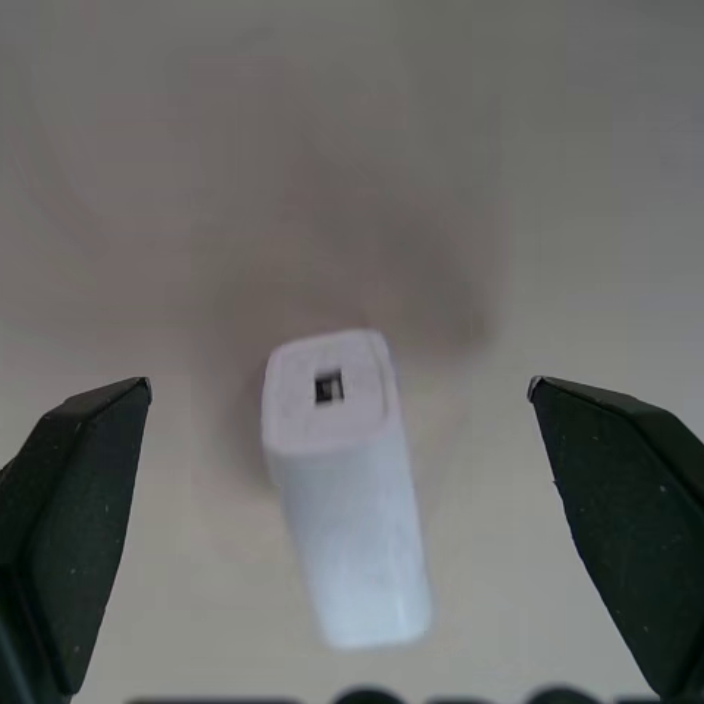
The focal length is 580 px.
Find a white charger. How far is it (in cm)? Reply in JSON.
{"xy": [342, 499], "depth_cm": 9.8}
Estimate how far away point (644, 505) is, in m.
0.07
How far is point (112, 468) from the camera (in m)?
0.08
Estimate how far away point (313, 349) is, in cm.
10.7
